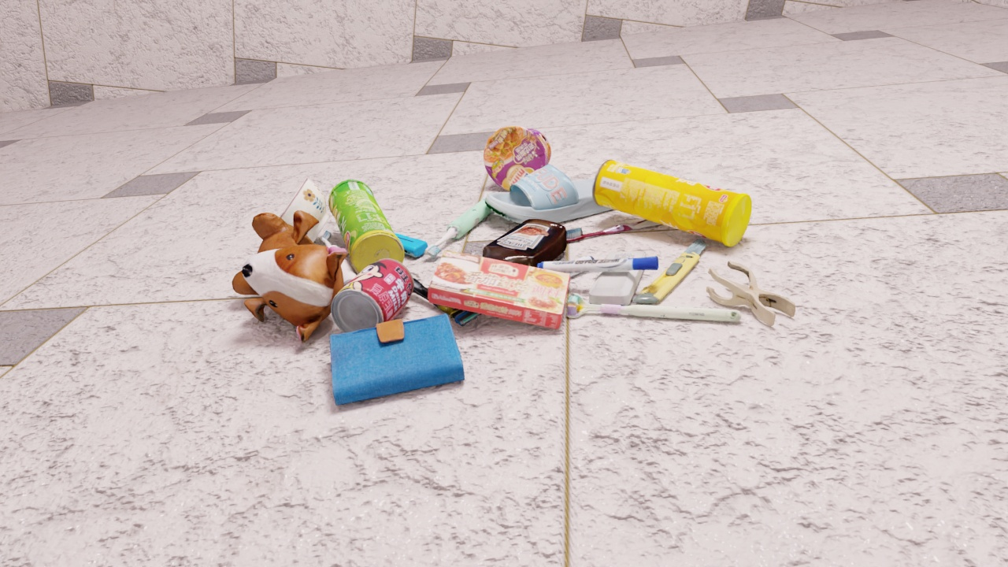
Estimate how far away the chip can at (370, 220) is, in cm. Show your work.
Opposite edges: (347, 179), (378, 260)
Real size parallel to the image plane: about 12.4 cm
Apparent size = sqrt((378 - 347)^2 + (260 - 179)^2) = 87 px
Focal length: about 720 px
Distance = focal length * real size / apparent size = 720 * 12.4 / 87 = 102.6 cm
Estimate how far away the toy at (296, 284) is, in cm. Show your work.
Opposite edges: (312, 215), (262, 321)
Real size parallel to the image plane: about 14.3 cm
Apparent size = sqrt((312 - 262)^2 + (321 - 215)^2) = 117 px
Distance = focal length * real size / apparent size = 720 * 14.3 / 117 = 88.0 cm
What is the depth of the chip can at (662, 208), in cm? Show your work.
Opposite edges: (594, 183), (749, 222)
Real size parallel to the image plane: about 22.0 cm
Apparent size = sqrt((749 - 594)^2 + (222 - 183)^2) = 160 px
Distance = focal length * real size / apparent size = 720 * 22.0 / 160 = 99.0 cm
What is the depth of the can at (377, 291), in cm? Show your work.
Opposite edges: (337, 326), (407, 269)
Real size parallel to the image plane: about 10.6 cm
Apparent size = sqrt((407 - 337)^2 + (326 - 269)^2) = 90 px
Distance = focal length * real size / apparent size = 720 * 10.6 / 90 = 84.8 cm
